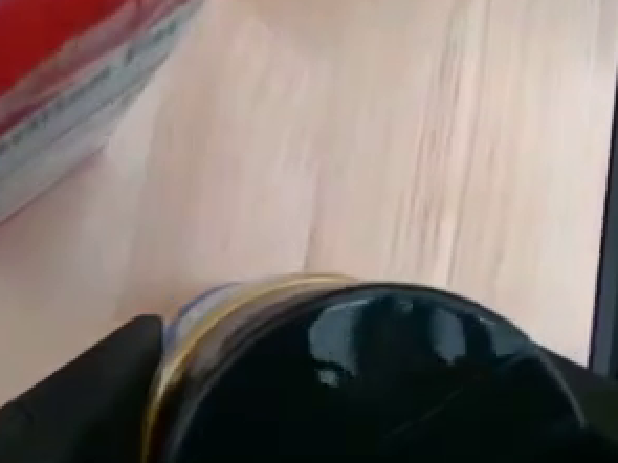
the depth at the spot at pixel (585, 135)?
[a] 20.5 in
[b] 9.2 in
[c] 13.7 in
[b] 9.2 in
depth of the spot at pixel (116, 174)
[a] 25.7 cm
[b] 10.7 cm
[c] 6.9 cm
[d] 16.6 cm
[d] 16.6 cm
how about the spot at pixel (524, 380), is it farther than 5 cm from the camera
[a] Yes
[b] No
[a] Yes
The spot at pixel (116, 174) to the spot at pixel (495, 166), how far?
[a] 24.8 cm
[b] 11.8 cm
[b] 11.8 cm
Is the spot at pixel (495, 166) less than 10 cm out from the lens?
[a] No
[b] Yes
[a] No
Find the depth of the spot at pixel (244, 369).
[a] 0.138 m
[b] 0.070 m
[b] 0.070 m
